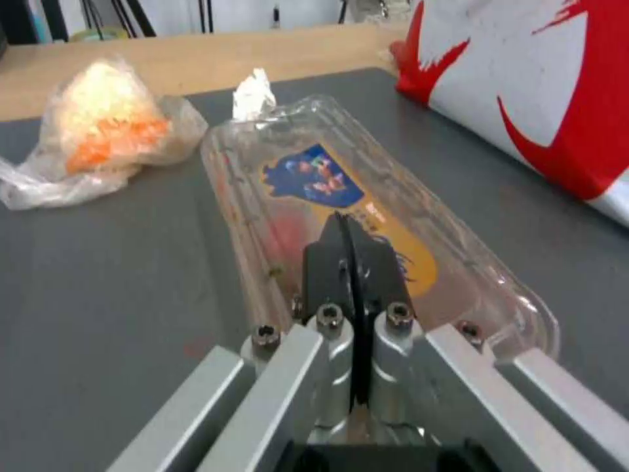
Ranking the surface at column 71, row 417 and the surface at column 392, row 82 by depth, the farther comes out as the surface at column 392, row 82.
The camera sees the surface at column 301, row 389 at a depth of 8 centimeters.
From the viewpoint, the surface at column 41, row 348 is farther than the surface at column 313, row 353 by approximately 7 centimeters.
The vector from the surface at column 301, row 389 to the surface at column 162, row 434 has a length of 3 centimeters.
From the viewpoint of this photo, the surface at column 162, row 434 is 7 centimeters away.
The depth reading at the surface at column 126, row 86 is 24 centimeters.
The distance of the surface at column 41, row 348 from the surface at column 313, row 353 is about 14 centimeters.
